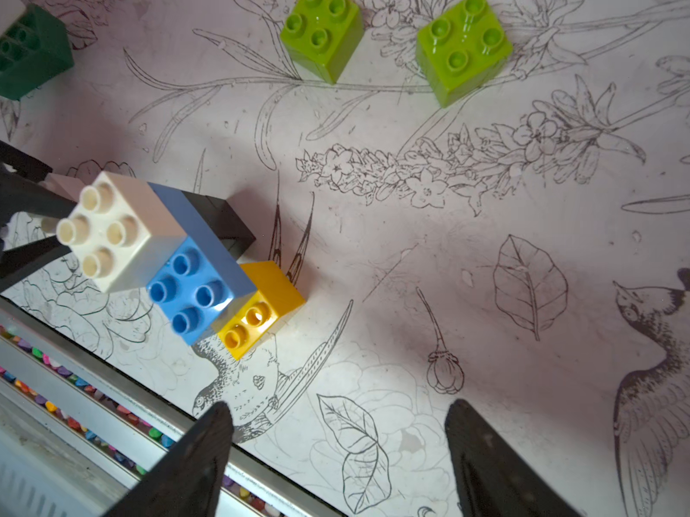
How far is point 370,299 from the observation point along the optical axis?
165 millimetres

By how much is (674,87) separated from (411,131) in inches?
4.54

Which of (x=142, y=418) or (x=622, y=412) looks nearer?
(x=622, y=412)

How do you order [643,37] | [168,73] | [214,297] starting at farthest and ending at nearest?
[168,73]
[643,37]
[214,297]

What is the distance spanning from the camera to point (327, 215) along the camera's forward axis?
6.61 inches

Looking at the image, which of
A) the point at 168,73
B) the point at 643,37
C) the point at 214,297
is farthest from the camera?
the point at 168,73

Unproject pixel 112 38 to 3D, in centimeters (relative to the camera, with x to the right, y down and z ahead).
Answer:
(-16.1, -14.2, 19.4)

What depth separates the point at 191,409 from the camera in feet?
0.63

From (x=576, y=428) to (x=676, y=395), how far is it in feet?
0.14

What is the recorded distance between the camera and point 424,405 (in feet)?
0.53

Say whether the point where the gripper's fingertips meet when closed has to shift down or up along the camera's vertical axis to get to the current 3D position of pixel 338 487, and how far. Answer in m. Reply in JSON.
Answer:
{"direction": "down", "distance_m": 0.076}

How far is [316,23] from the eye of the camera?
146 mm

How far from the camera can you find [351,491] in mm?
171

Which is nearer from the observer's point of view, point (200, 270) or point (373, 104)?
point (200, 270)

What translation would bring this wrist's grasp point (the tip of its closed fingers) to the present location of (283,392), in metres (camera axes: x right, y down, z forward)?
(-0.036, 0.027, 0.081)

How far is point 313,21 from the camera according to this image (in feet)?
0.48

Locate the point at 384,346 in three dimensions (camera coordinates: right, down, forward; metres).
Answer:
(0.022, 0.046, 0.164)

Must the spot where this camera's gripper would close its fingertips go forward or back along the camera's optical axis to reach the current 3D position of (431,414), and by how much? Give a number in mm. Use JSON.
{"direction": "forward", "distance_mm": 64}

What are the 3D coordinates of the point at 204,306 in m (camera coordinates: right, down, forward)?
(-0.056, 0.018, 0.115)

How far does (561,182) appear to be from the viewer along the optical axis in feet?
0.47

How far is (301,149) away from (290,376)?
0.13 metres

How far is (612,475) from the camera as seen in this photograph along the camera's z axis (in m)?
0.14

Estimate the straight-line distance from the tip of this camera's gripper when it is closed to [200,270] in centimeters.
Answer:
7.8

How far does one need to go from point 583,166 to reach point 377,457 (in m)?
0.18

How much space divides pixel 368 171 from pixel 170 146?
132 mm

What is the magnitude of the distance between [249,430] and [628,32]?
0.28m
